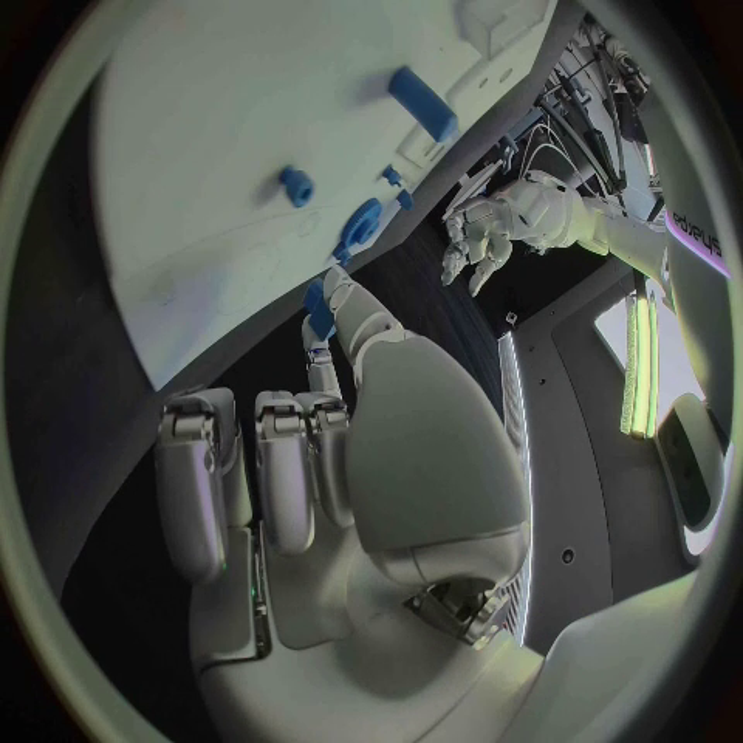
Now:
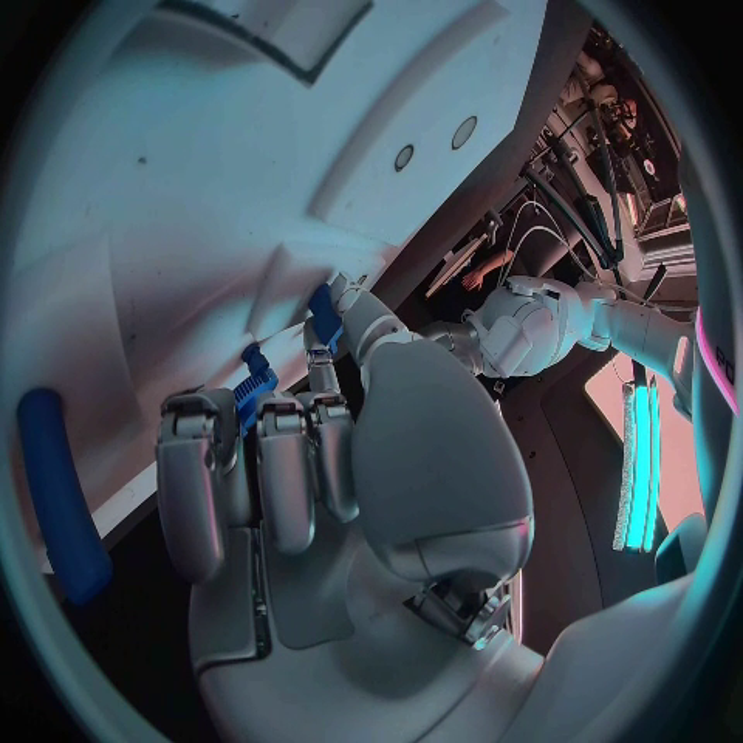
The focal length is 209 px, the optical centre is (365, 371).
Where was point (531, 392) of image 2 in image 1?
[543, 324]
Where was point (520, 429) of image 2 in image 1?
[531, 359]
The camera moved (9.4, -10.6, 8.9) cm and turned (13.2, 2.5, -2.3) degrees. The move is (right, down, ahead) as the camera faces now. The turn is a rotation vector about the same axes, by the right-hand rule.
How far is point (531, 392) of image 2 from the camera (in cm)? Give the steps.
In image 1: (543, 324)
Lens distortion: too large to triangulate
Depth ≈ 228.9 cm
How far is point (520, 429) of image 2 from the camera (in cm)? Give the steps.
In image 1: (531, 359)
Lens distortion: too large to triangulate
Depth ≈ 203.2 cm
